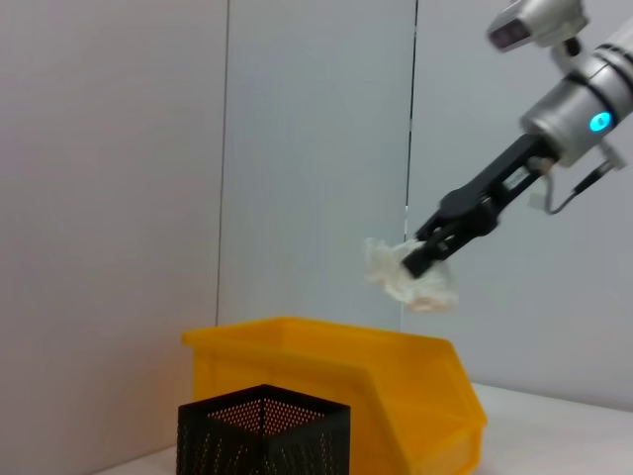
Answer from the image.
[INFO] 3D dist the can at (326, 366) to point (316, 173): 35.4 centimeters
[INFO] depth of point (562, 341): 79.6 centimeters
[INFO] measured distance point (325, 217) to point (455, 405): 31.9 centimeters
